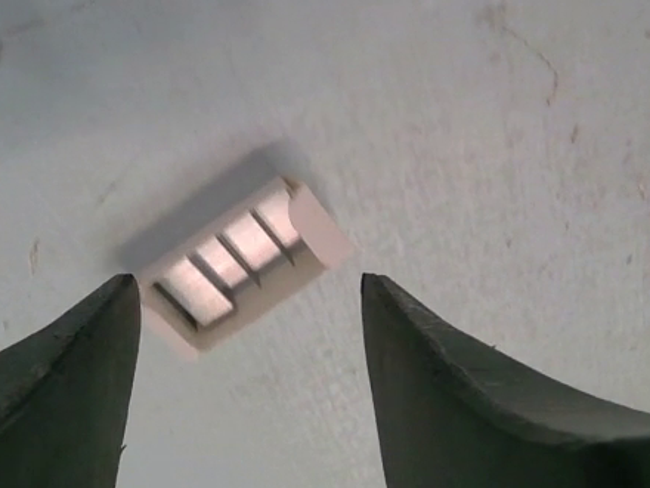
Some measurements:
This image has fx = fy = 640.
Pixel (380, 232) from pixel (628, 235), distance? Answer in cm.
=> 9.7 cm
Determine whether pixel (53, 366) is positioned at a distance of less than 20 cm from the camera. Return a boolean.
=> true
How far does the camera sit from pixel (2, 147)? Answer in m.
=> 0.164 m
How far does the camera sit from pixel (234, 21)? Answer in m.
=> 0.165 m
